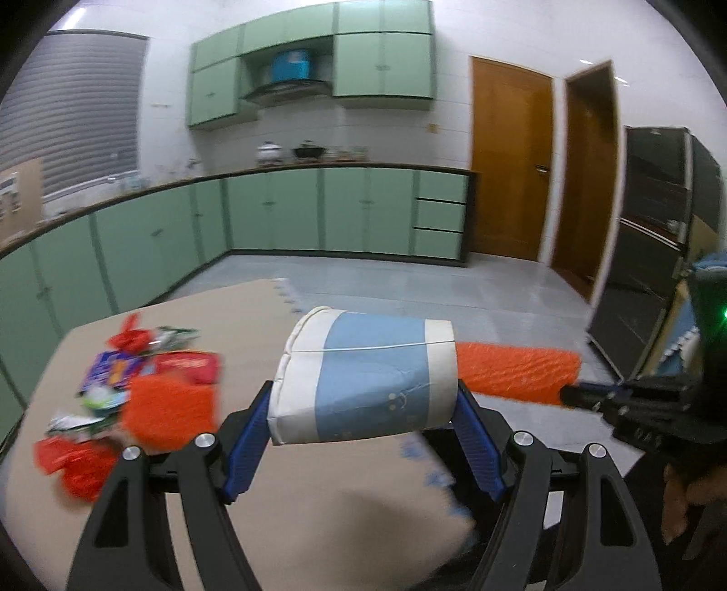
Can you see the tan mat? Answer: Yep
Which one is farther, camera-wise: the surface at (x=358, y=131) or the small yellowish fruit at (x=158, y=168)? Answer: Small yellowish fruit not found
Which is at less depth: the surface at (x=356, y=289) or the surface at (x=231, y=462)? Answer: surface at (x=231, y=462)
